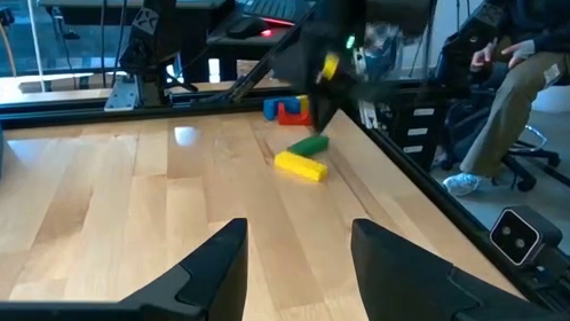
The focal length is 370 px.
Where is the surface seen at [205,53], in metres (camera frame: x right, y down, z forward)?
(-0.203, -0.271, 0.936)

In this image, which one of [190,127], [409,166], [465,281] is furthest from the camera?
[190,127]

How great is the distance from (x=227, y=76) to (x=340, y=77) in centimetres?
56.7

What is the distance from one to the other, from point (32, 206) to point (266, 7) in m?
0.896

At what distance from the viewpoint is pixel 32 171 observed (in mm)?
488

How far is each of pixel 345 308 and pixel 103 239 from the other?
26.1 cm

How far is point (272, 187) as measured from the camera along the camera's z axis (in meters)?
0.488

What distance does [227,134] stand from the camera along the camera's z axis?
61.2cm

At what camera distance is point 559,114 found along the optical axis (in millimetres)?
2837

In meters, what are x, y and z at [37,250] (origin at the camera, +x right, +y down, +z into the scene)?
(-0.260, 0.094, 0.364)

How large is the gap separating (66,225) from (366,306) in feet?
1.340

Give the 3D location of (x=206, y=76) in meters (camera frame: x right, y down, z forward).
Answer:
(-0.207, -0.220, 0.965)

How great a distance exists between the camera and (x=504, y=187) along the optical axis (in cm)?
195.9

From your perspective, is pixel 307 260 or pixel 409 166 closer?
pixel 307 260

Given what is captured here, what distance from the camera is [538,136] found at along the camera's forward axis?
234.7cm

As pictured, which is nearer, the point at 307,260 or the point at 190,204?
the point at 307,260

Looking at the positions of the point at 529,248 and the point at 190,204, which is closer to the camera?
the point at 529,248

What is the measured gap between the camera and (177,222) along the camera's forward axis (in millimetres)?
415

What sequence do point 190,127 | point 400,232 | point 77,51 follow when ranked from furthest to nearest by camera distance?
point 77,51
point 190,127
point 400,232

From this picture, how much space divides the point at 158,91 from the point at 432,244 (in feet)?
1.642

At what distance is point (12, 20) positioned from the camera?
2000 millimetres

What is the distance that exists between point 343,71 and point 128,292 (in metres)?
0.349

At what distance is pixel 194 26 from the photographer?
923mm
